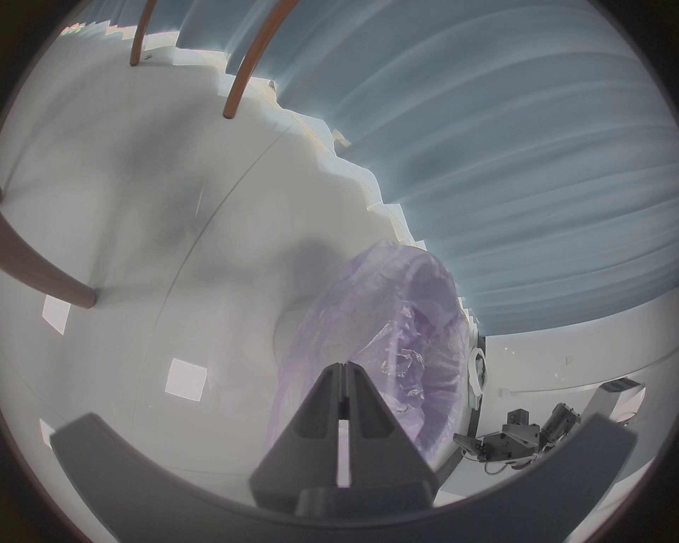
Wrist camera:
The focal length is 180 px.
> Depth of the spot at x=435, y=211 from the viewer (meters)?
0.589 m.
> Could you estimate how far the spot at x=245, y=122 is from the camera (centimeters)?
30.9 cm.
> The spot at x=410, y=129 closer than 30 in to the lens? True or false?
True.
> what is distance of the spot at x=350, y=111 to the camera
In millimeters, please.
372 mm.
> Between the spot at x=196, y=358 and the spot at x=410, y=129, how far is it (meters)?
0.638 m.
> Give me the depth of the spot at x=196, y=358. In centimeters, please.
20.5 cm.
